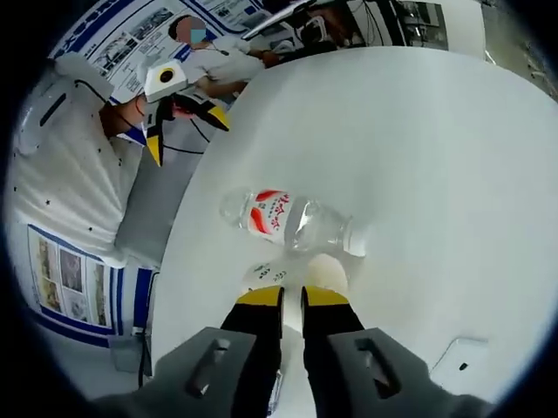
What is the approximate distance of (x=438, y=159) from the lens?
14.3 centimetres

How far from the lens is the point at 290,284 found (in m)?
0.115

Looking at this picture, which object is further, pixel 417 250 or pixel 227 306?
pixel 227 306

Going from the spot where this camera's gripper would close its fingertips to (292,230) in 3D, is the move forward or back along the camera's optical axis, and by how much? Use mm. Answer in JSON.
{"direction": "forward", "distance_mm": 27}

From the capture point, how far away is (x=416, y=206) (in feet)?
0.480

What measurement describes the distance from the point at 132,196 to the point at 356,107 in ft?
1.825

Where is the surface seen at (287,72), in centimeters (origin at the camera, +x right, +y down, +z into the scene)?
(-0.3, -31.9, 36.9)

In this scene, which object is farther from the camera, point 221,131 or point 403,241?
point 221,131

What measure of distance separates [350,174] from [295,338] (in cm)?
19.7

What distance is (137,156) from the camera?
37.0 cm

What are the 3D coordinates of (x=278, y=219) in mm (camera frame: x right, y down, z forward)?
(-9, 14, 164)

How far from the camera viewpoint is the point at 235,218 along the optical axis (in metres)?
0.278

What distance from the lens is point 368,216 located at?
0.172m

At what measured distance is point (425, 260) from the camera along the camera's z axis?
0.413ft

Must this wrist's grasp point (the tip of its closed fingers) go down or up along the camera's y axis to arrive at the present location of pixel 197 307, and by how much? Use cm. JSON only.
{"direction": "down", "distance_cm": 13.9}

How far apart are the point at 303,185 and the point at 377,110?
14.5 cm

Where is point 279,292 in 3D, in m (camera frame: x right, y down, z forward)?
(-0.005, 0.052, 0.099)

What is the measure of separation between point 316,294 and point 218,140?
430 millimetres

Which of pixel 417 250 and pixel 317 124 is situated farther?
pixel 317 124

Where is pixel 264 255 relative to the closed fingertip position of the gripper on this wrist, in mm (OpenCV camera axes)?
(-41, 12, 99)

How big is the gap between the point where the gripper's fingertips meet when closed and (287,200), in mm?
71

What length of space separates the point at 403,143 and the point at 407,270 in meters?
0.136

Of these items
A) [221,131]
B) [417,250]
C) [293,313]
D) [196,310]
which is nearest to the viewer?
[293,313]

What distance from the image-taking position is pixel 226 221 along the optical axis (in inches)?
11.44

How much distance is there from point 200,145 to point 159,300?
18.35 inches

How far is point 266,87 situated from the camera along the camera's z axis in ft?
1.287

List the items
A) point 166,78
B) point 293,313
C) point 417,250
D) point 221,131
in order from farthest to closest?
point 221,131 → point 166,78 → point 417,250 → point 293,313
